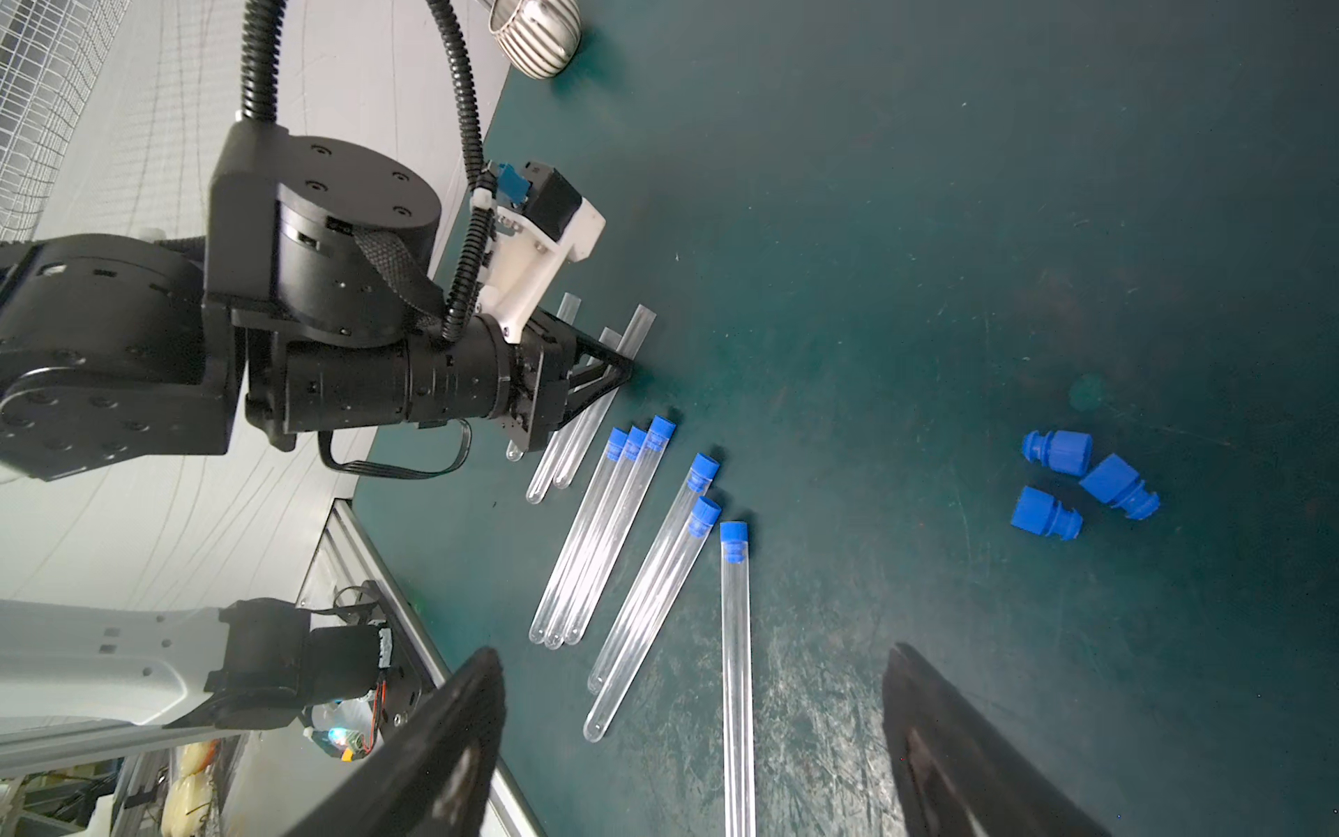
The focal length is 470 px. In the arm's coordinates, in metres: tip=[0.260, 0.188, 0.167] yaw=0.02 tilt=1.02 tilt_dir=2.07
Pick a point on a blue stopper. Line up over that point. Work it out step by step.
Blue stopper: at (1113, 483)
Where the gripper would land: (894, 645)
Error right in the image ≈ 0.087 m
Error up in the image ≈ 0.054 m
Image right, in the arm's axes = (cos(yaw), sin(yaw)) = (cos(0.02), sin(0.02)) = (1.000, 0.020)
Image up, in the arm's axes = (-sin(yaw), cos(yaw)) = (-0.020, 1.000)
Move = error right * image right + error up * image up = 0.087 * (1.000, 0.020) + 0.054 * (-0.020, 1.000) = (0.086, 0.056) m
Goal = tip + move = (0.260, 0.188) + (0.086, 0.056) = (0.346, 0.244) m
Length of the move = sqrt(0.086^2 + 0.056^2) = 0.103 m
Lined up to begin with (within 0.02 m)? 0.103 >= 0.02, so no
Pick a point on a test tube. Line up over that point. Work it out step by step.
Test tube: at (704, 515)
Where the gripper would land: (894, 645)
Error right in the image ≈ -0.095 m
Error up in the image ≈ 0.062 m
Image right, in the arm's axes = (cos(yaw), sin(yaw)) = (cos(0.02), sin(0.02)) = (1.000, 0.020)
Image up, in the arm's axes = (-sin(yaw), cos(yaw)) = (-0.020, 1.000)
Move = error right * image right + error up * image up = -0.095 * (1.000, 0.020) + 0.062 * (-0.020, 1.000) = (-0.096, 0.060) m
Goal = tip + move = (0.260, 0.188) + (-0.096, 0.060) = (0.164, 0.248) m
Length of the move = sqrt((-0.096)^2 + 0.060^2) = 0.113 m
Lined up to begin with (within 0.02 m)? 0.113 >= 0.02, so no
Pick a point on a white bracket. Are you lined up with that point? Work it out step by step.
White bracket: at (527, 254)
Where the gripper would land: (894, 645)
Error right in the image ≈ -0.127 m
Error up in the image ≈ 0.179 m
Image right, in the arm's axes = (cos(yaw), sin(yaw)) = (cos(0.02), sin(0.02)) = (1.000, 0.020)
Image up, in the arm's axes = (-sin(yaw), cos(yaw)) = (-0.020, 1.000)
Move = error right * image right + error up * image up = -0.127 * (1.000, 0.020) + 0.179 * (-0.020, 1.000) = (-0.131, 0.176) m
Goal = tip + move = (0.260, 0.188) + (-0.131, 0.176) = (0.129, 0.364) m
Length of the move = sqrt((-0.131)^2 + 0.176^2) = 0.219 m
Lined up (within 0.02 m)? 0.219 >= 0.02, so no
